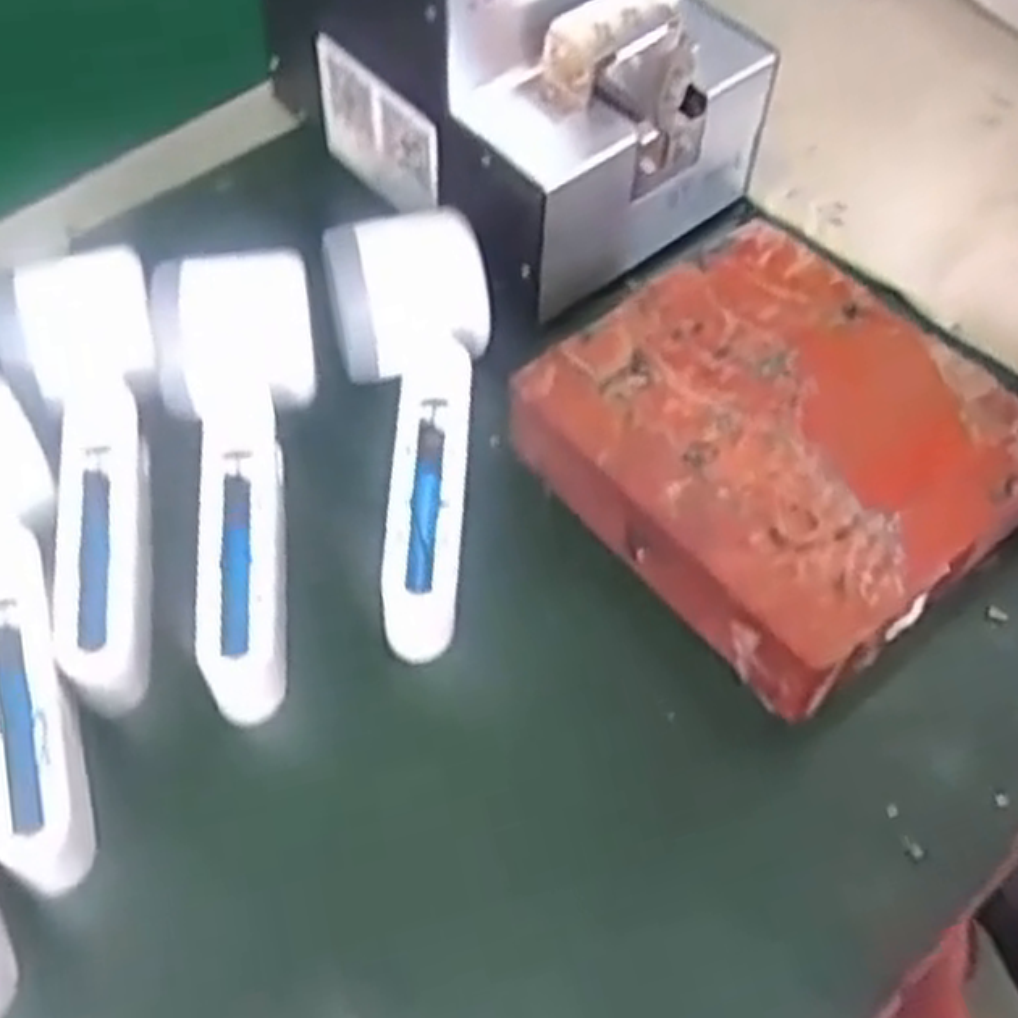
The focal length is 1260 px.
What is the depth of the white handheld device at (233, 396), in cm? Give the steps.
Opposite edges: (216, 255), (263, 725)
Real span ≈ 16.1 cm
Apparent span = sqrt((263 - 216)^2 + (725 - 255)^2) = 472 px
Distance = focal length * real span / apparent span = 1260 * 16.1 / 472 = 43.0 cm
